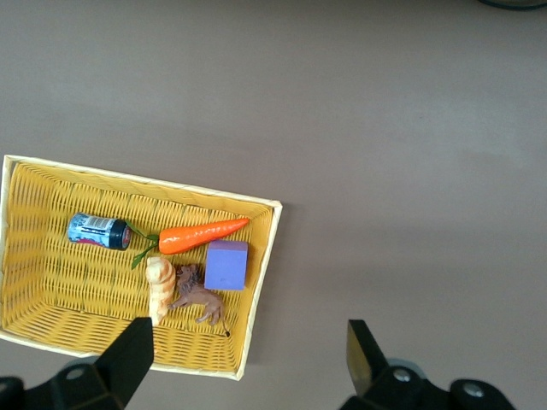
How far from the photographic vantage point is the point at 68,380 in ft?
0.329

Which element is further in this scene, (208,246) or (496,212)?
(496,212)

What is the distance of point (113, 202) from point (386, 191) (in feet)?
1.476

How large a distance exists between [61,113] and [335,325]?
0.575m

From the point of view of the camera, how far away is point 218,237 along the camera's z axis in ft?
1.724

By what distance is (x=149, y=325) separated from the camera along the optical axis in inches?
5.79

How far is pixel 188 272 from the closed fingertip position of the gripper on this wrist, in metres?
0.385

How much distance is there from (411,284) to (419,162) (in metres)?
0.213

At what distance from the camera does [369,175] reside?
1.806ft

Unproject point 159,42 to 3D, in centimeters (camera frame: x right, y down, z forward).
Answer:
(-17.8, -25.2, 50.4)

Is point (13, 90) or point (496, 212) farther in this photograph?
point (496, 212)

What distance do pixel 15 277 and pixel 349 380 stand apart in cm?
58.7

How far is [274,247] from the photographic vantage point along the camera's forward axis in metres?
0.561

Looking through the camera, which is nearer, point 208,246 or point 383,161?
point 208,246

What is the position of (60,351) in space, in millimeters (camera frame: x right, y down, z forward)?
(-332, 224, 505)

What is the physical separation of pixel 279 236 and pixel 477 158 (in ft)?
1.178

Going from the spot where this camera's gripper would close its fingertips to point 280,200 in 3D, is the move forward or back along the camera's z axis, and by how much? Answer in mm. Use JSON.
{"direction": "forward", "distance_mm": 385}

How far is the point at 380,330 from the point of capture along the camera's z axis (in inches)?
23.39

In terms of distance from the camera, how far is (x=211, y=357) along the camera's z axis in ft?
1.764

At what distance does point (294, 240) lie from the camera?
0.561 m

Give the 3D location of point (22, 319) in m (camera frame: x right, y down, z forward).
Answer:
(-0.404, 0.180, 0.523)

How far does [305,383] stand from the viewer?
0.604 meters

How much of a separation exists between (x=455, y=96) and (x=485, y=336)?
43.8 centimetres

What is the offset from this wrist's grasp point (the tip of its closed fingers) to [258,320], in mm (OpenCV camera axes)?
(-19, 141, 416)

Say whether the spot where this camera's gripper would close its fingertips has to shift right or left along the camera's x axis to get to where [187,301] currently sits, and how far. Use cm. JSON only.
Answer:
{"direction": "left", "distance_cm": 13.1}
